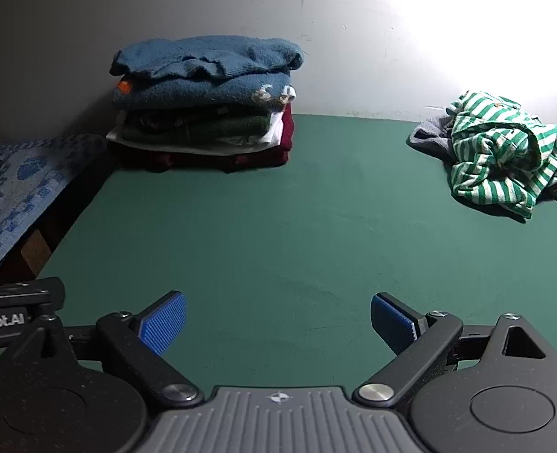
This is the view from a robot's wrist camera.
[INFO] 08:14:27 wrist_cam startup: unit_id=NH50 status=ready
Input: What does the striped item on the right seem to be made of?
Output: It seems to be made of soft fabric.
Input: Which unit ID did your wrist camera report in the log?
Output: NH50
Input: I'd like the distance from the camera to pixel (271,16). Measure in inches.
Output: Estimated at 20.0 inches.
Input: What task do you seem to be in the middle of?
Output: Folding and stacking clothes
Input: Is pixel (110,106) farther from the camera than the crumpled green-and-white striped garment at (502,151)?
Output: Yep.
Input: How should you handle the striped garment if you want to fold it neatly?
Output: Spread it flat first
